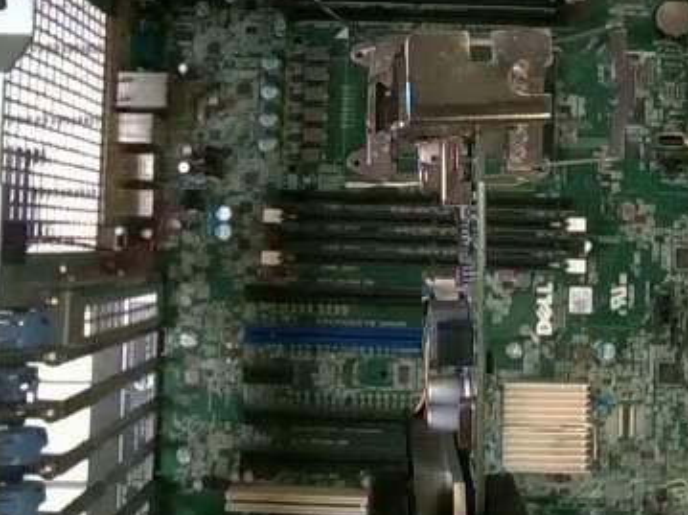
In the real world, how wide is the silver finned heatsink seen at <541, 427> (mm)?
Probably around 46mm.

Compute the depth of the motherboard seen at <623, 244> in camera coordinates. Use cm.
The motherboard seen at <623, 244> sits about 38.4cm away.

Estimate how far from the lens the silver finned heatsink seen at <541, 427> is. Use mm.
Estimated at 380mm.

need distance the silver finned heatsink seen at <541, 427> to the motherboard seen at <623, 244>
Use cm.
About 10.2cm.

